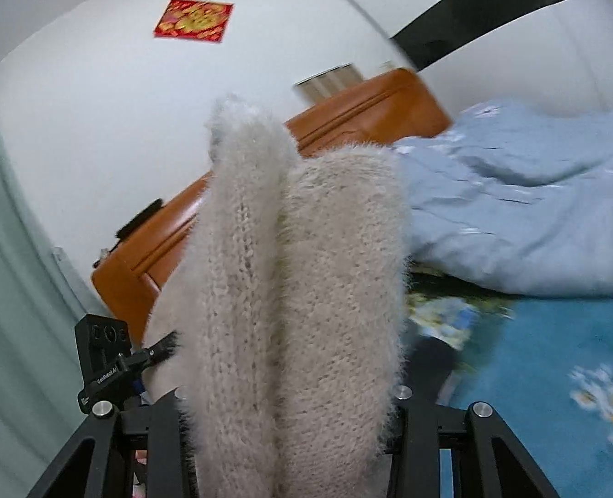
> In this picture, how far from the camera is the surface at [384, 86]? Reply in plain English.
116.0 cm or so.
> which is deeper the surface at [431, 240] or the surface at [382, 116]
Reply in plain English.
Farther: the surface at [382, 116]
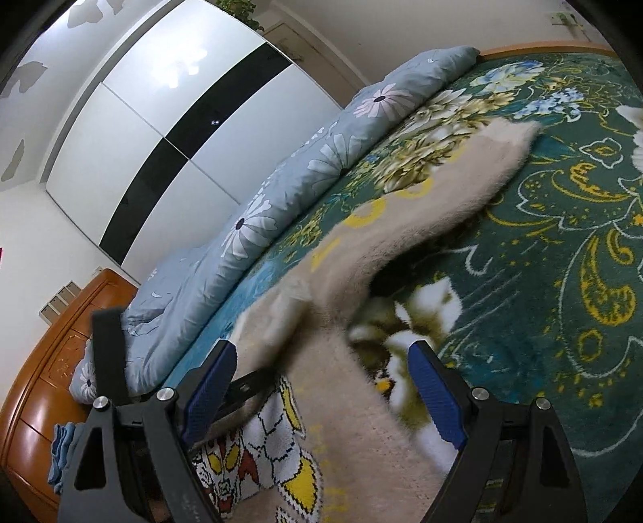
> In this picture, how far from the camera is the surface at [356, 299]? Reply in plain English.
20.6 cm or so.
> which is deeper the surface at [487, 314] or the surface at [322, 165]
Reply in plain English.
Farther: the surface at [322, 165]
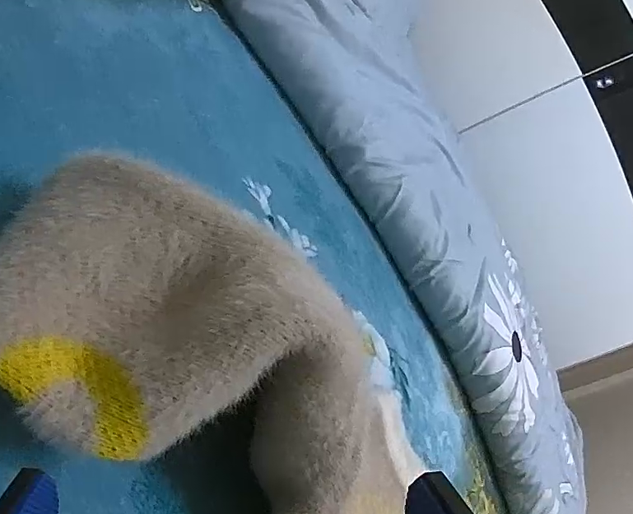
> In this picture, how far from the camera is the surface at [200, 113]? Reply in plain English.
37.1 cm or so.
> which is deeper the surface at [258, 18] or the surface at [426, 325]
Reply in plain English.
Farther: the surface at [426, 325]
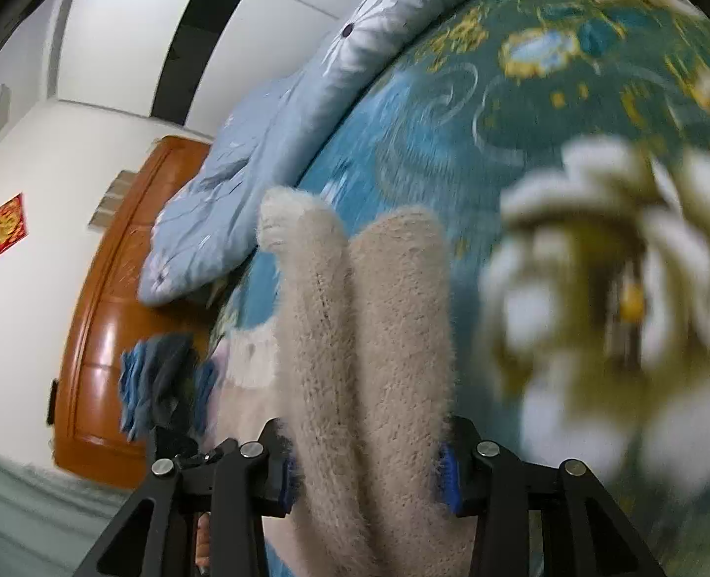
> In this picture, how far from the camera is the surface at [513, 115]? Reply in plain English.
16.2 cm or so.
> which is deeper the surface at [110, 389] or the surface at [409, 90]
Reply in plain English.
Farther: the surface at [110, 389]
